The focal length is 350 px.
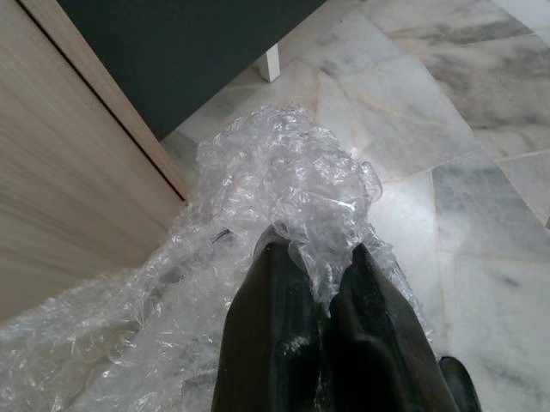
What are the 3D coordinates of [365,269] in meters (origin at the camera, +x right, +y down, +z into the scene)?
(0.017, 0.012, 0.067)

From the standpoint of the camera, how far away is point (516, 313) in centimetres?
64.1

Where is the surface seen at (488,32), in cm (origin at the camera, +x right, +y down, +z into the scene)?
(55.2, -46.1, 91.5)

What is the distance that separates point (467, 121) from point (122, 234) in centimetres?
79.2

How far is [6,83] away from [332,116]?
71.4cm

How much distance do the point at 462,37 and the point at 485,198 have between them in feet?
1.526

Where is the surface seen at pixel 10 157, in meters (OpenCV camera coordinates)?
(-0.173, -0.032, 0.222)

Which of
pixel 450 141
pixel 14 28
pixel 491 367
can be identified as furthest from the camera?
pixel 450 141

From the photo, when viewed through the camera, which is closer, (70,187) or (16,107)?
(16,107)

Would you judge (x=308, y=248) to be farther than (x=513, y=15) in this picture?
No

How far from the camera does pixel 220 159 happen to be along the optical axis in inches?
5.58

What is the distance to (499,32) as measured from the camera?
0.915 metres

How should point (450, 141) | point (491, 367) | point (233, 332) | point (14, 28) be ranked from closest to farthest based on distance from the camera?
point (233, 332) → point (14, 28) → point (491, 367) → point (450, 141)

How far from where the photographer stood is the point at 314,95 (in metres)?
0.857

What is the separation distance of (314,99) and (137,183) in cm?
61.3

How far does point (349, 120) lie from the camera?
0.828m

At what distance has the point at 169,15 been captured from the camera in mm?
430

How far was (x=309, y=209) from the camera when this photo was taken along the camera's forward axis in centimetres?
8.0

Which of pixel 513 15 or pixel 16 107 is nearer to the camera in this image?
pixel 16 107

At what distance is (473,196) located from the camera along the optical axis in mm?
737

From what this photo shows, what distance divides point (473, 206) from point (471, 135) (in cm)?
18.5

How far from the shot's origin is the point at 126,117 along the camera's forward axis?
0.933 ft

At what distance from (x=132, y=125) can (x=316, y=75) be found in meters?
0.674
